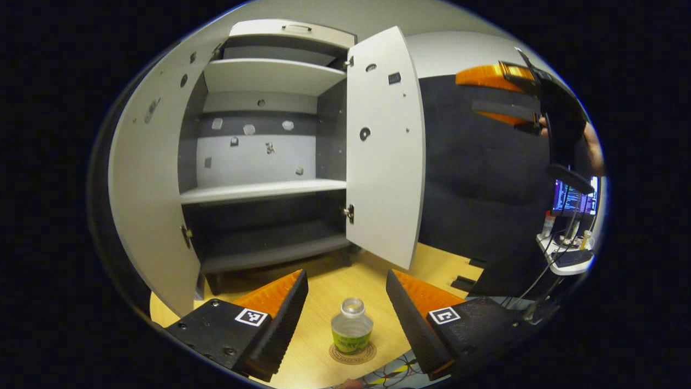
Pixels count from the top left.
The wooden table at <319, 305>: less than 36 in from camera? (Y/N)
Y
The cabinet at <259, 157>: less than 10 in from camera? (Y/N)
N
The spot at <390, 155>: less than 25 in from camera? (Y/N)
Y
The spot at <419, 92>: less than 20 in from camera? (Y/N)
Y
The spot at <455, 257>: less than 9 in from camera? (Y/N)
N
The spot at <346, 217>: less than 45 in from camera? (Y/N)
Y
